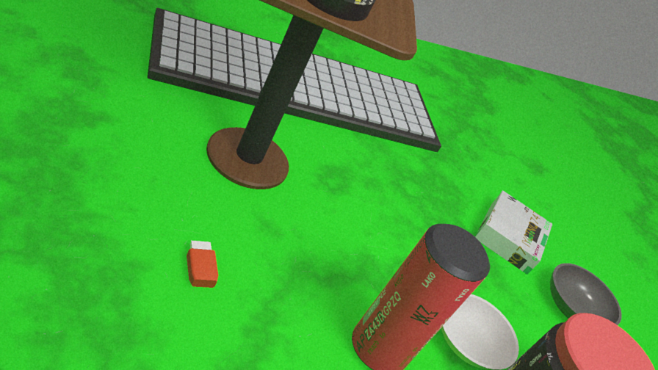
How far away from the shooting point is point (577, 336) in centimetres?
48.8

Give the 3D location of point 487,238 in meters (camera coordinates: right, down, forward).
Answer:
(0.173, 0.059, 0.704)

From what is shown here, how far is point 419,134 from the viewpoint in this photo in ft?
2.610

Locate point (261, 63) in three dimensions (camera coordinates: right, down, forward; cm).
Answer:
(-8.0, -14.3, 76.1)

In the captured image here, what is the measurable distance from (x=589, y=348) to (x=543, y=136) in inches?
21.12

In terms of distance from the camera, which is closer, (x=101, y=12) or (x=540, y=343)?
(x=540, y=343)

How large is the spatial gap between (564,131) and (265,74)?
51.7 centimetres

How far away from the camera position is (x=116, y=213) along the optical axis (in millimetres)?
534

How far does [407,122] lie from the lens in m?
0.804

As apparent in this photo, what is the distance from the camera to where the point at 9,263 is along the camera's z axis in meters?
0.462

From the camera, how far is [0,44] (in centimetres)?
62.5

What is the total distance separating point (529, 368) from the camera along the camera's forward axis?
506 mm

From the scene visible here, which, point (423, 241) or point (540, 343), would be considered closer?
point (423, 241)

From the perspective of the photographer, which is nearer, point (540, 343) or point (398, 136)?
point (540, 343)

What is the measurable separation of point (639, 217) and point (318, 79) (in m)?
0.493

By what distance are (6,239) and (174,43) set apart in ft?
1.041

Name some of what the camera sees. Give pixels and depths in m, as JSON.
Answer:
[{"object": "bowl", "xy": [481, 335], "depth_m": 0.600}, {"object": "can", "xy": [420, 297], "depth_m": 0.466}, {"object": "plug", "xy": [202, 265], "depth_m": 0.517}, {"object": "box", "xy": [515, 232], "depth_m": 0.706}]

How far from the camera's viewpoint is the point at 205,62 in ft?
2.340
